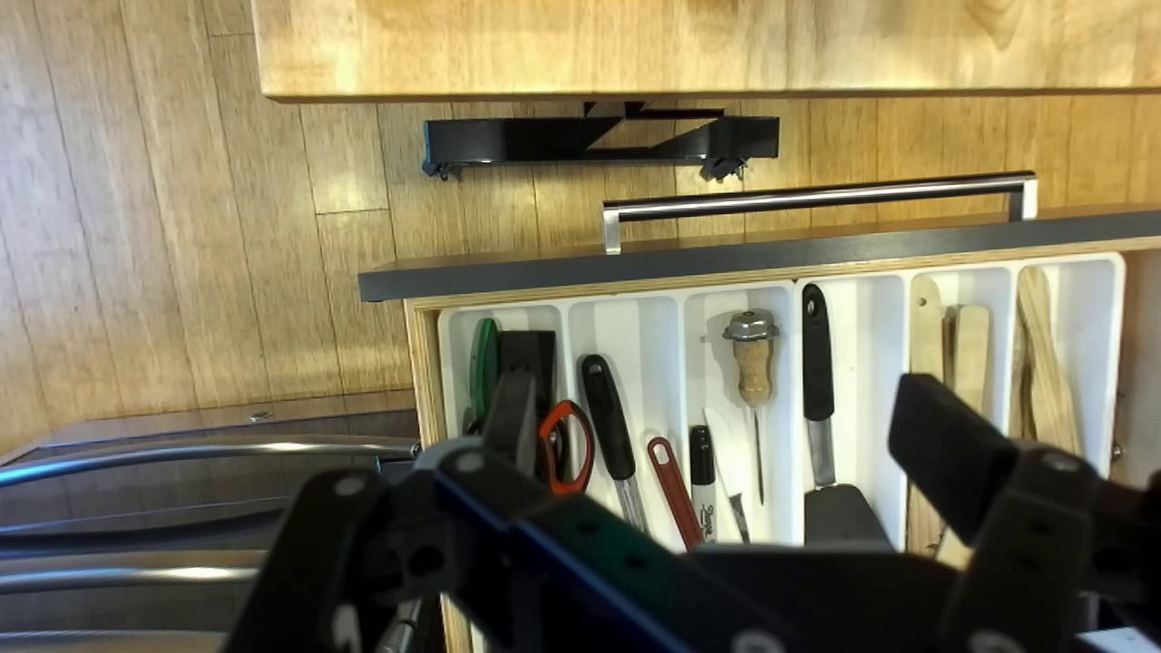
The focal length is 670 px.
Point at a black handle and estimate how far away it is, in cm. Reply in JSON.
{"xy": [602, 397], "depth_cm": 56.8}
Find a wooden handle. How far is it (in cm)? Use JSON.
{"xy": [751, 352], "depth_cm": 55.1}
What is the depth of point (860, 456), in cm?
61.5
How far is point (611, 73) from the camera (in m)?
0.382
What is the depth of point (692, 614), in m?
0.074
